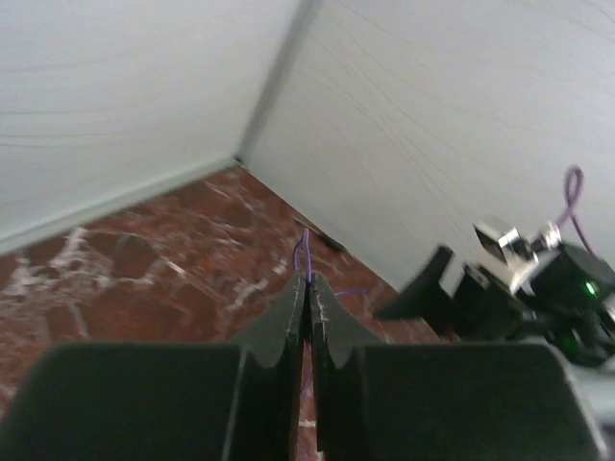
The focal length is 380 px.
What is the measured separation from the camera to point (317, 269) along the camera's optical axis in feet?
2.676

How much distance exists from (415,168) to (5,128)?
2.315ft

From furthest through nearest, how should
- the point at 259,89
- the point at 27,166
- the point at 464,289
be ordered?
the point at 259,89
the point at 27,166
the point at 464,289

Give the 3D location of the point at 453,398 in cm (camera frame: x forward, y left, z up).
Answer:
(3.1, -1.2, -1.4)

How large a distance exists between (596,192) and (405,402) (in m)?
0.843

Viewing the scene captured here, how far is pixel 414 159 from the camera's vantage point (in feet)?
2.683

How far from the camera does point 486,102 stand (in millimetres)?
713

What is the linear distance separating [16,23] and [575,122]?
0.821m

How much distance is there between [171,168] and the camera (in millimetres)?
797

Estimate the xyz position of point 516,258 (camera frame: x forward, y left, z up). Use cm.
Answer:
(38.3, -21.3, -2.8)

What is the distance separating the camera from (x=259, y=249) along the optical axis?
2.550ft

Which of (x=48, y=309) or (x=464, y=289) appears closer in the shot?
(x=464, y=289)

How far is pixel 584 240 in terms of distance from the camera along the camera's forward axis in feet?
2.297

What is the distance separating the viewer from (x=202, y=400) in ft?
0.104

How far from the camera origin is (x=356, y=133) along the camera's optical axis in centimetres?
85.4

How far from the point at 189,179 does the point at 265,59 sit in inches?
12.10

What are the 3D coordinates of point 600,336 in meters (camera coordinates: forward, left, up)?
(0.415, -0.326, -0.117)

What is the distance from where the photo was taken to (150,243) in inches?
25.91

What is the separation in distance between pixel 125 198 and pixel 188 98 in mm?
221

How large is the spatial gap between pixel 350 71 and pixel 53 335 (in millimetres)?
716

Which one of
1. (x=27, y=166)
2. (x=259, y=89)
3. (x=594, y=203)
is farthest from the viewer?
(x=259, y=89)

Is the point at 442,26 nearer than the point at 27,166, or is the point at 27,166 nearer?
the point at 27,166

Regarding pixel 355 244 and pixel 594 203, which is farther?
pixel 355 244
